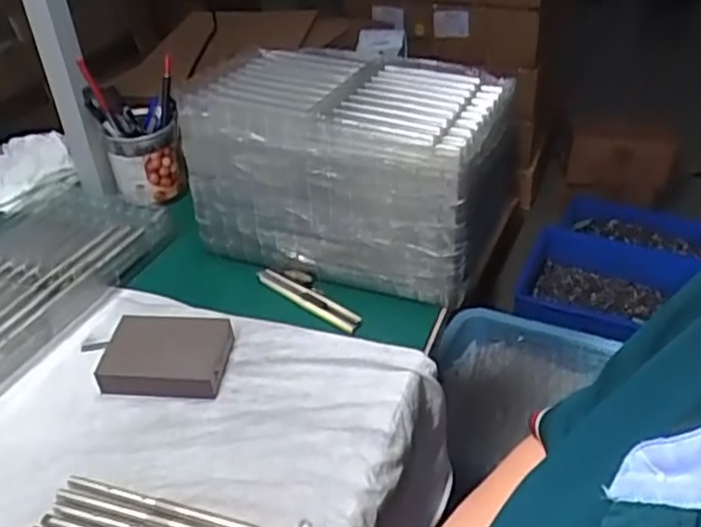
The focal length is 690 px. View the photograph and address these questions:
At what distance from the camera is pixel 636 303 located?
145.0 centimetres

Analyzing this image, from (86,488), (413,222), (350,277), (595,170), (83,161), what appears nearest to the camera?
(86,488)

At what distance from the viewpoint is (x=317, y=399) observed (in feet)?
1.778

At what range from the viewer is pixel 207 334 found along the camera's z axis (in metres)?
0.585

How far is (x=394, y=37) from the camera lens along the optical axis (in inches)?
57.51

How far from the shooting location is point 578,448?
0.310 metres

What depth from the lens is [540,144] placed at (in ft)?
6.256

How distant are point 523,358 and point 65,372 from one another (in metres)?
0.602

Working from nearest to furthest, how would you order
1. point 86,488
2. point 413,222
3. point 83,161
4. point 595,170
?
point 86,488 → point 413,222 → point 83,161 → point 595,170

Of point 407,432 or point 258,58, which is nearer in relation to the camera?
point 407,432

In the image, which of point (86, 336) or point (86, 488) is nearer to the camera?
point (86, 488)

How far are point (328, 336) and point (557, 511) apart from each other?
0.315m

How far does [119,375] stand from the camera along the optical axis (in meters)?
0.551

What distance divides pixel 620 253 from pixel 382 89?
1.201m

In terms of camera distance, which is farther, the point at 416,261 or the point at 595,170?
the point at 595,170

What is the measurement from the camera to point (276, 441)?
0.511 meters

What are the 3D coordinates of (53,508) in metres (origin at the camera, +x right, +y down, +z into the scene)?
(-0.203, 0.167, 0.470)

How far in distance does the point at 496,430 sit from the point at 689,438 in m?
0.664

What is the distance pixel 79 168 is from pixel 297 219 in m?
0.308

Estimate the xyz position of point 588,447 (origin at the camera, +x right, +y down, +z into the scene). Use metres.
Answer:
(0.105, 0.081, 0.304)

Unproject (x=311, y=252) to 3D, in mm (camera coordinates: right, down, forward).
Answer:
(-37, -10, 655)

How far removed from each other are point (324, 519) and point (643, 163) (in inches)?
62.62

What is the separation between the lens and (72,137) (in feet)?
2.514
